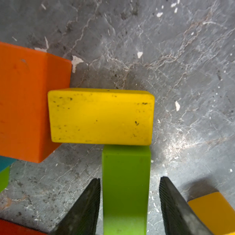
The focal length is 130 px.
What movement along the gripper's own three axes takes its tips to the orange bar at (17, 102)? A rough figure will do.

Go 59 millimeters to the left, 62 millimeters up and 1 millimeter forward.

